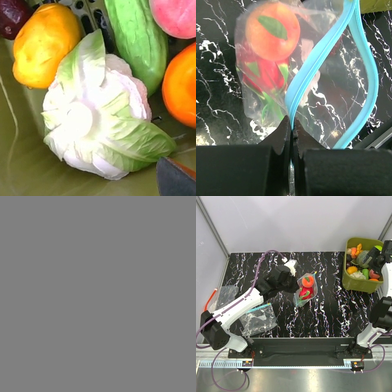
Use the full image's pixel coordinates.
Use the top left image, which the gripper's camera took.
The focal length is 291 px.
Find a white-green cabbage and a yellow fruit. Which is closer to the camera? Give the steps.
White-green cabbage: pixel (95, 109), depth ≈ 25.0 cm
Yellow fruit: pixel (44, 41), depth ≈ 28.2 cm
Comparison: 25.0 < 28.2
Closer: white-green cabbage
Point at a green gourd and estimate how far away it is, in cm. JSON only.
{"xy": [133, 15], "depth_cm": 26.4}
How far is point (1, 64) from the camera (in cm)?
32.9
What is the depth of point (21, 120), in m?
0.332
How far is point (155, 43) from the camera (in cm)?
26.5
